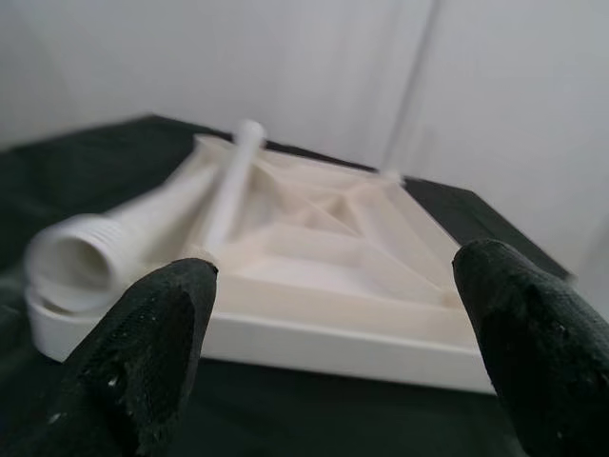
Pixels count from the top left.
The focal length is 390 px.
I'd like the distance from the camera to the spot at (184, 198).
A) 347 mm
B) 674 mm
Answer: A) 347 mm
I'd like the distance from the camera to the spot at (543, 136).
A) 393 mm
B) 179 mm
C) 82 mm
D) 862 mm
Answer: D) 862 mm
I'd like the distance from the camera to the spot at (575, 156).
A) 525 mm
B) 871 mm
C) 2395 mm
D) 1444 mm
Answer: B) 871 mm
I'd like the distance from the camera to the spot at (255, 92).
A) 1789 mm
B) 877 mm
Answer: B) 877 mm
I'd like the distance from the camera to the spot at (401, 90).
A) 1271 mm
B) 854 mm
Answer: B) 854 mm
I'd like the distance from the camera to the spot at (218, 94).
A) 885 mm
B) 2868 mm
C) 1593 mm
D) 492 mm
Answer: A) 885 mm
